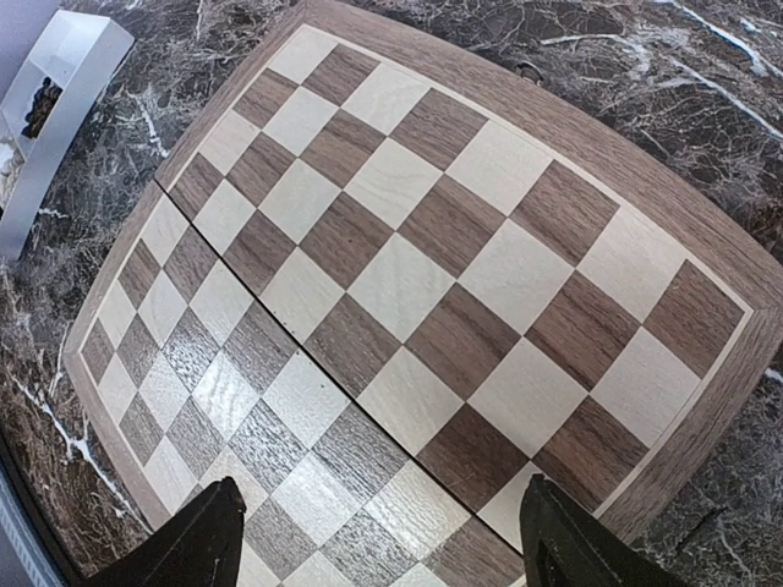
### How far must the end effector move forward until its tips are level with the chessboard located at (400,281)?
1. 20 cm 2. 13 cm 3. 8 cm
3

